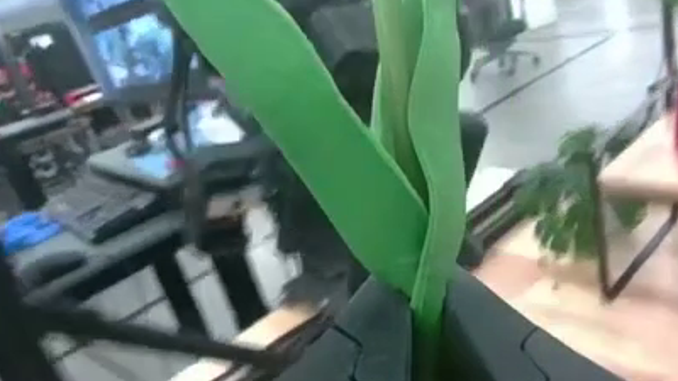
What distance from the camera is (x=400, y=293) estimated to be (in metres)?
0.089

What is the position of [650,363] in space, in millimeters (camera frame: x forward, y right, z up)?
(496, 288, -160)

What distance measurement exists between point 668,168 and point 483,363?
54.7 centimetres

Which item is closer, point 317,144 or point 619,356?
point 317,144

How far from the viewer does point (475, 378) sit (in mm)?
69

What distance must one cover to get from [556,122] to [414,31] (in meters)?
3.736

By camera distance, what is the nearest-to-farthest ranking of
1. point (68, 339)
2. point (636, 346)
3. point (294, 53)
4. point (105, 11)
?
point (294, 53), point (68, 339), point (636, 346), point (105, 11)

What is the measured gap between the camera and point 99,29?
1.265 meters

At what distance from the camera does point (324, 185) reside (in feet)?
0.304

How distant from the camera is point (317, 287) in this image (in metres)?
0.746

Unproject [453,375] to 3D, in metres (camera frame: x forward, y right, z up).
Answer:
(0.078, 0.016, -0.027)

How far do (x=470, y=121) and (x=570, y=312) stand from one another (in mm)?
357

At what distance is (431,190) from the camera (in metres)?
0.091

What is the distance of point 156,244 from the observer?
3.579 feet

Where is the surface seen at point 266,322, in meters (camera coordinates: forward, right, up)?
(0.742, -0.095, -0.177)

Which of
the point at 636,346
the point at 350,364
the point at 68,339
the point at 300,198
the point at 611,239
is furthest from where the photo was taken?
the point at 611,239

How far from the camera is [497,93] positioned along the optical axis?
4.425 m

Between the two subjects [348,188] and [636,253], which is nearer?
[348,188]

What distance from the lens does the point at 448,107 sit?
0.310ft

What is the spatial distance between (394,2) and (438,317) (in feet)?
0.177

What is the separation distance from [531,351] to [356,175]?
39 millimetres
